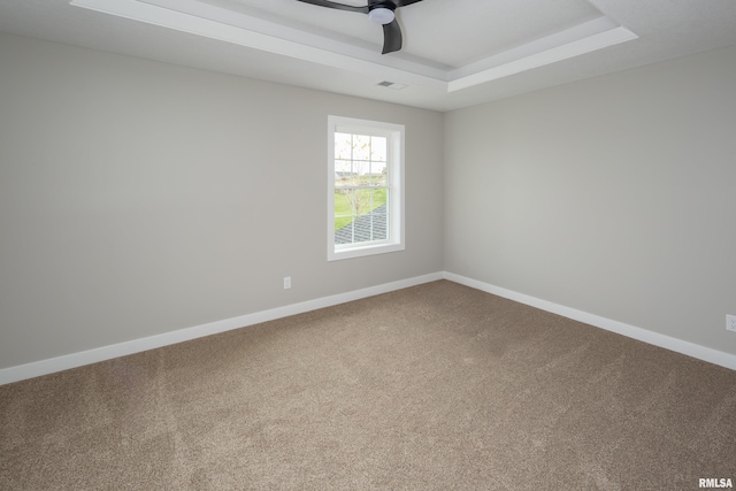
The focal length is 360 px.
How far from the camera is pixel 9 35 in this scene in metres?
2.48

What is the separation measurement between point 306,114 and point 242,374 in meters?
2.63

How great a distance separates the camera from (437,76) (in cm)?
391

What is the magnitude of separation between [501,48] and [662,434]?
10.5 ft

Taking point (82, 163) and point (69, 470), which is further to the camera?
point (82, 163)

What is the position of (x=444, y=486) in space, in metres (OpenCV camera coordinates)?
(0.36, 1.13, 1.70)

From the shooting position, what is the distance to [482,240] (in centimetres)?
480

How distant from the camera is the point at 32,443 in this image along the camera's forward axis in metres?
1.99

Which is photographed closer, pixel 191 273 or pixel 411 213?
pixel 191 273

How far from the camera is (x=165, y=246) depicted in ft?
10.4

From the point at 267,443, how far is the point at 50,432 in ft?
4.17

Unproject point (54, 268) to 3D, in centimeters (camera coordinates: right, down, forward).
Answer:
(-235, 17, 272)

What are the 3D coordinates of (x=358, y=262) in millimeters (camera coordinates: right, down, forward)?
(-120, 212, 4457)

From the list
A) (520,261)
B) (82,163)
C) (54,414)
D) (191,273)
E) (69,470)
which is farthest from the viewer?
(520,261)

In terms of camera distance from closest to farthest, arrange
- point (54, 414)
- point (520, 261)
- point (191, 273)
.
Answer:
point (54, 414) < point (191, 273) < point (520, 261)

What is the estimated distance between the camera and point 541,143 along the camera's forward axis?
13.2 feet

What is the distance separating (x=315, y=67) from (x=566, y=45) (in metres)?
2.07

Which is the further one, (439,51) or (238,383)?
(439,51)

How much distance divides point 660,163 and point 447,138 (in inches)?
101

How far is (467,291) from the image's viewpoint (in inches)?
188

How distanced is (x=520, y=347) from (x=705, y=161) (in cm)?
208

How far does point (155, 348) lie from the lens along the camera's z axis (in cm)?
314

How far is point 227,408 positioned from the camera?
7.57 ft
